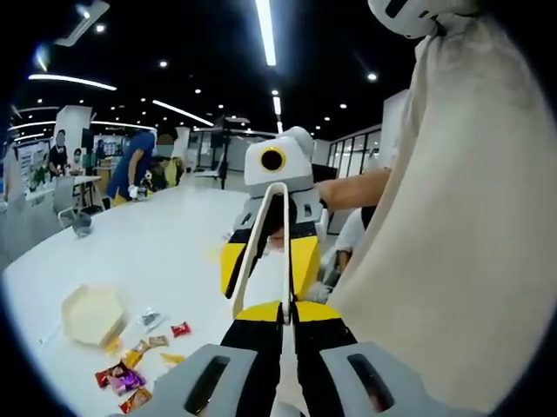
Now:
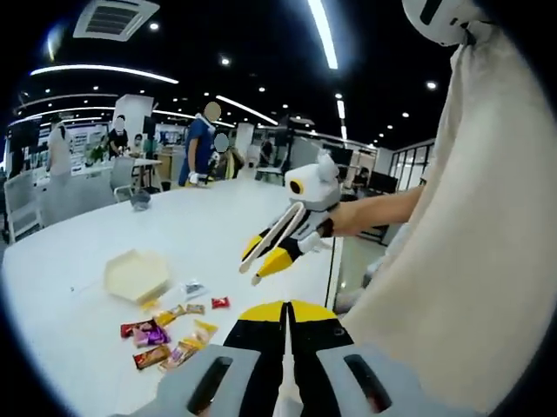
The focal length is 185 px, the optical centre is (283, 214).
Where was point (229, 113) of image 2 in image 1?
[165, 118]
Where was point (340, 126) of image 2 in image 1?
[276, 122]
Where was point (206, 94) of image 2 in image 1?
[143, 99]
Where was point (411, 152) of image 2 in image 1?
[349, 141]
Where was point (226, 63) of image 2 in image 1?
[164, 66]
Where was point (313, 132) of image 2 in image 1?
[249, 130]
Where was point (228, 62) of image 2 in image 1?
[166, 64]
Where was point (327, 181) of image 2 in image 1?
moved
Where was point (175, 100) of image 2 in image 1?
[113, 108]
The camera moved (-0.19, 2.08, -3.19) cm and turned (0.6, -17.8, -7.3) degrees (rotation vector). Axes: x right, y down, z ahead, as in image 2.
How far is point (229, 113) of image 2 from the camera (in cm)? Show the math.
Match in image 1: (165, 118)
Lens distortion: too large to triangulate
Depth by eye ~ 527.6 cm
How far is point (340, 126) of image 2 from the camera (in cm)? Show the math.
Match in image 1: (276, 122)
Lens distortion: too large to triangulate
Depth by eye ~ 533.1 cm
